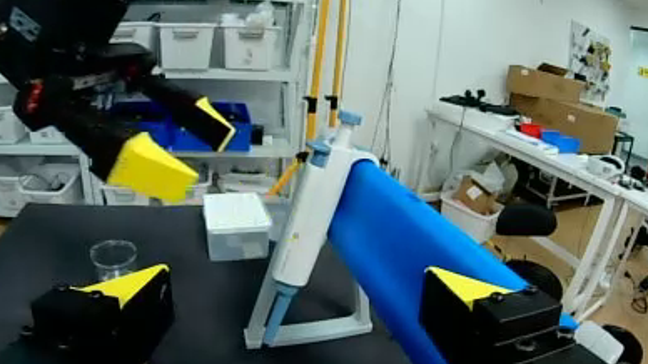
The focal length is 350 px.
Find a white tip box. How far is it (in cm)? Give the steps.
Position in the image: (234, 216)
Edge pixels: (206, 227), (269, 227)
Size in the image = 269 - 206 = 63 px
Real size ~ 10.2 cm
Depth = focal length * real size / size in the image = 350 * 10.2 / 63 = 56.7 cm
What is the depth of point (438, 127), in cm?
273.6
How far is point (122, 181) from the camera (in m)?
0.151
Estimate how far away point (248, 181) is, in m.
2.135
